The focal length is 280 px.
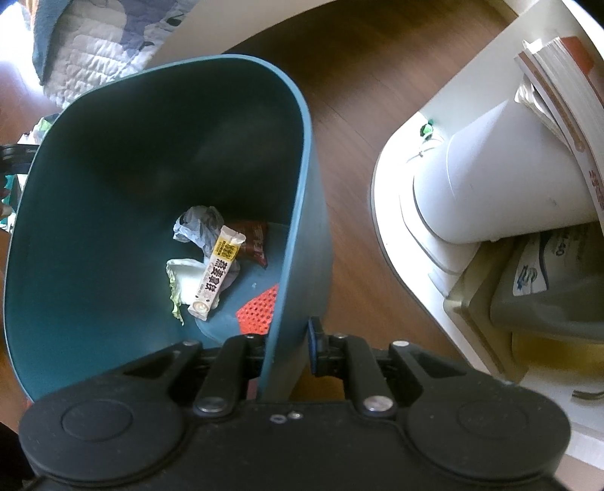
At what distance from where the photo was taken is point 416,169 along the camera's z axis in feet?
1.211

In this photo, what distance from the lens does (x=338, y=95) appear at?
0.370 m

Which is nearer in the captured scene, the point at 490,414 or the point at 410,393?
the point at 490,414

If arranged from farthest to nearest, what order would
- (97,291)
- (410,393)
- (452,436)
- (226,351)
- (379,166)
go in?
(379,166) → (97,291) → (226,351) → (410,393) → (452,436)

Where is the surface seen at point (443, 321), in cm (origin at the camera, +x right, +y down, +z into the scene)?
(22.7, 8.6, 36.8)

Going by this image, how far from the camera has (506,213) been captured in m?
0.241

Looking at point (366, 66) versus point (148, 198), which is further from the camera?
point (366, 66)

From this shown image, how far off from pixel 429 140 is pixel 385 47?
21.2 centimetres

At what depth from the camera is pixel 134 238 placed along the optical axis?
232 millimetres

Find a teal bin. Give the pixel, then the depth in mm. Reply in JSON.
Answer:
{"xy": [94, 226], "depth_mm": 191}

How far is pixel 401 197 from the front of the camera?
36.8 centimetres

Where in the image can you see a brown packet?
(253, 241)

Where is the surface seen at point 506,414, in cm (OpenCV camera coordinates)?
(4.9, 3.4, 4.2)

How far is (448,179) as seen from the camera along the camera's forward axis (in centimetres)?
29.3

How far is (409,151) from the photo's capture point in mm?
374

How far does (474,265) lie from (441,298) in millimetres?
75

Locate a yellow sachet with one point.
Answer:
(219, 275)

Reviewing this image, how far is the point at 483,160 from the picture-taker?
22.5 centimetres

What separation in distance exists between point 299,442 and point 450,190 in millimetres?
339

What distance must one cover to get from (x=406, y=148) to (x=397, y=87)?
12.6cm
